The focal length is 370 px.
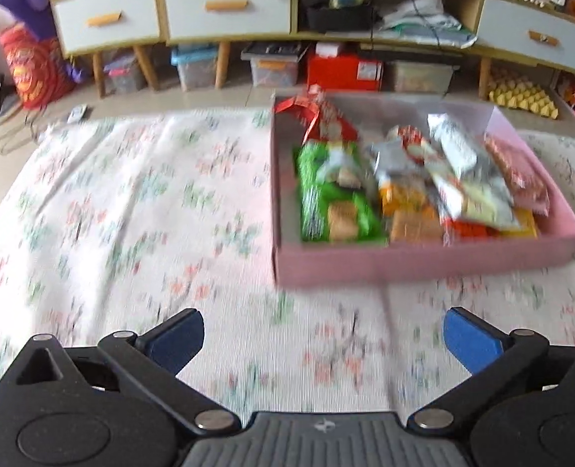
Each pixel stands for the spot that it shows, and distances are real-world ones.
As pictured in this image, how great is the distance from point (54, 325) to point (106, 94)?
113.7 cm

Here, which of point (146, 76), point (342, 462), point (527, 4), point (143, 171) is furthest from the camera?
point (146, 76)

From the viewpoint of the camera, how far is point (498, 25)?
2.694 feet

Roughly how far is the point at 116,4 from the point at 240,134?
0.861m

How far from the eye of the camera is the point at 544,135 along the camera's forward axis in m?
0.387

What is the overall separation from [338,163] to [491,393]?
219 mm

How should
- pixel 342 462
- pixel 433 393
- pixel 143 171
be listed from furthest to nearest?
pixel 143 171, pixel 433 393, pixel 342 462

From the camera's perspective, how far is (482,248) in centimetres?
22.4

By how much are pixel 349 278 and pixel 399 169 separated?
0.090 metres

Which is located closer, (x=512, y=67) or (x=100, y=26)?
(x=100, y=26)

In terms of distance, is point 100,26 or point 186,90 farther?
point 186,90

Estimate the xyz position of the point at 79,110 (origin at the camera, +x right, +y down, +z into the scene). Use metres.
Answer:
(-0.702, -0.400, 1.049)

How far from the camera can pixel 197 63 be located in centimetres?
104.0

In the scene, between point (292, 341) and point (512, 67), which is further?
point (512, 67)

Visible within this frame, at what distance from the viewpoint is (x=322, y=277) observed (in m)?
0.237

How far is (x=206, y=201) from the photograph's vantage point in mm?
305

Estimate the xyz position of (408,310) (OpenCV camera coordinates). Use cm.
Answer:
(8.0, 5.2, 23.7)

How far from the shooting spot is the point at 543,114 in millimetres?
1008

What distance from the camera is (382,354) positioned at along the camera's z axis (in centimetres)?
21.6

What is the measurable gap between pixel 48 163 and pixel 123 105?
2.734 ft

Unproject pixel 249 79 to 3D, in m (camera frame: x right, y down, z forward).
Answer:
(-0.130, -0.495, 1.125)

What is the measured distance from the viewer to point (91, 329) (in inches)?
9.00

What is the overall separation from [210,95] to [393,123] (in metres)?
0.862
